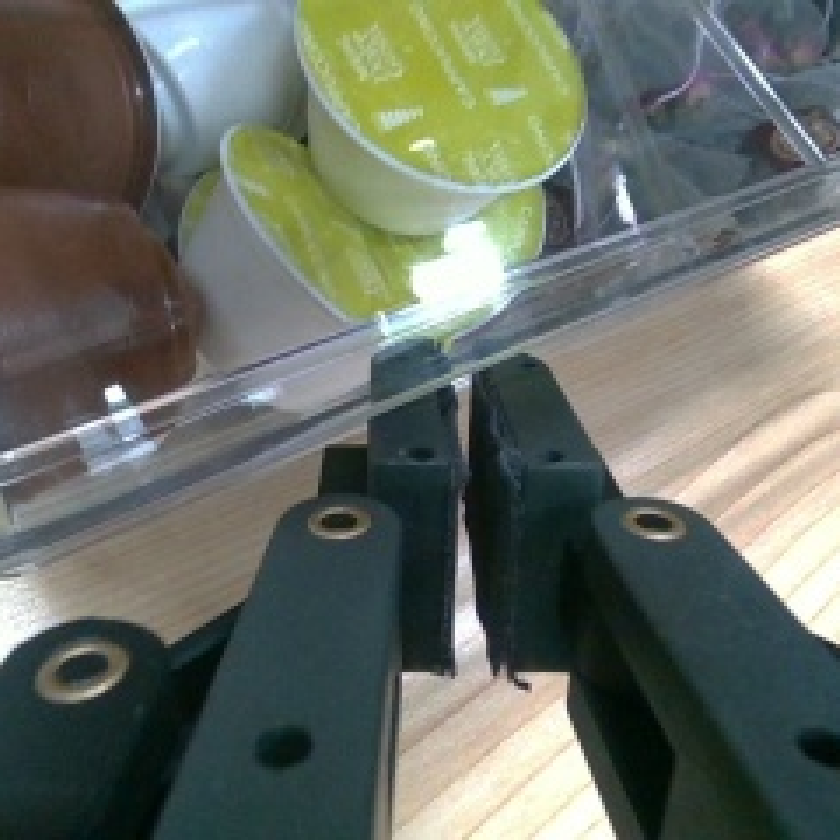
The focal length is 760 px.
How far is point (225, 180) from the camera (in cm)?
11.7
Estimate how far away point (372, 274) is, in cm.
12.9
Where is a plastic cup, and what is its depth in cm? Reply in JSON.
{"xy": [446, 78], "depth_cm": 12.7}
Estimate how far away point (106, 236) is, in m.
0.109
